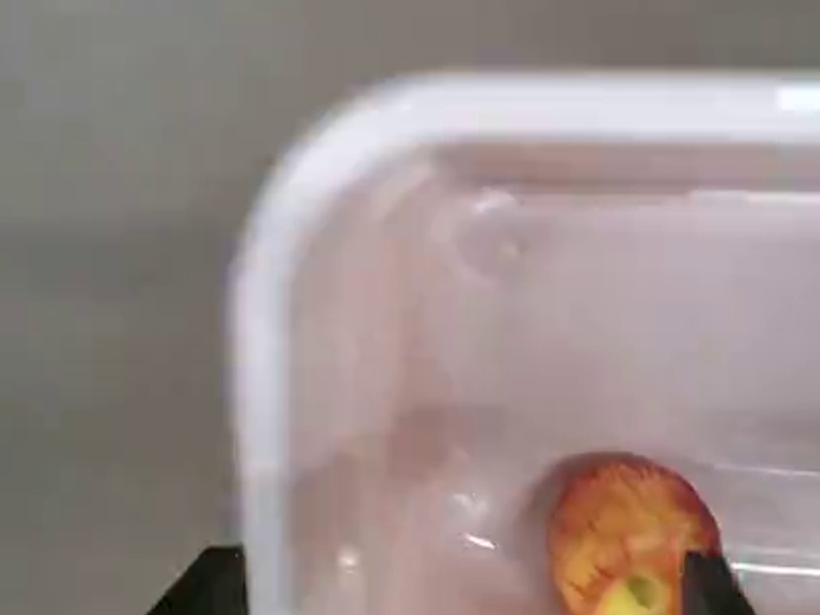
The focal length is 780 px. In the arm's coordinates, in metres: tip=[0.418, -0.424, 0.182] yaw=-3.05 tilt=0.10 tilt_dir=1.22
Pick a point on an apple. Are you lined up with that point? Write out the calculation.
Apple: pixel (623, 526)
Going straight down, the gripper lands at: (515, 342)
Offset right in the image ≈ 0.042 m
Offset up in the image ≈ -0.054 m
Image right, in the arm's axes = (cos(yaw), sin(yaw)) = (cos(-3.05), sin(-3.05)) = (-0.996, -0.091)
Image up, in the arm's axes = (-sin(yaw), cos(yaw)) = (0.091, -0.996)
Move = offset right · image right + offset up · image up = 0.042 · (-0.996, -0.091) + (-0.054) · (0.091, -0.996) = (-0.047, 0.050) m
Target = tip + move = (0.418, -0.424) + (-0.047, 0.050) = (0.371, -0.374) m
Length of the move = √((-0.047)² + 0.050²) = 0.069 m
Lined up (within 0.02 m)? 0.069 ≥ 0.02, so no
